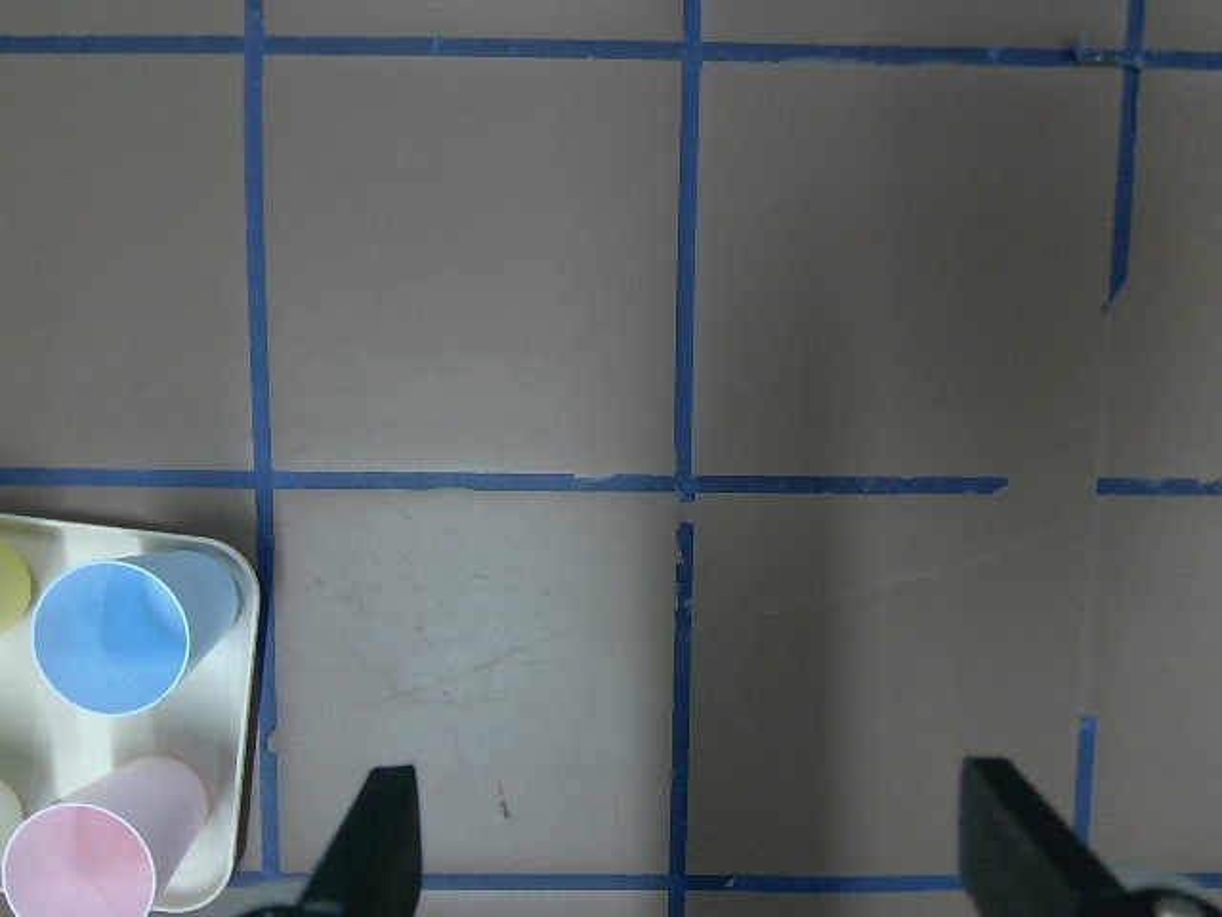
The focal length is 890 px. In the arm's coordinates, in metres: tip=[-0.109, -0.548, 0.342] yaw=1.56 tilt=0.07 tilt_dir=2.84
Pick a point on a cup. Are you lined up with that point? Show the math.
Cup: at (121, 631)
Going straight down, the gripper lands at: (631, 535)
Error right in the image ≈ -0.275 m
Error up in the image ≈ -0.042 m
Image right, in the arm's axes = (cos(yaw), sin(yaw)) = (cos(1.56), sin(1.56)) = (0.011, 1.000)
Image up, in the arm's axes = (-sin(yaw), cos(yaw)) = (-1.000, 0.011)
Move = error right × image right + error up × image up = -0.275 × (0.011, 1.000) + (-0.042) × (-1.000, 0.011) = (0.039, -0.275) m
Goal = tip + move = (-0.109, -0.548) + (0.039, -0.275) = (-0.070, -0.823) m
Length of the move = √(0.039² + (-0.275)²) = 0.278 m
Lined up (within 0.02 m)? 0.278 ≥ 0.02, so no
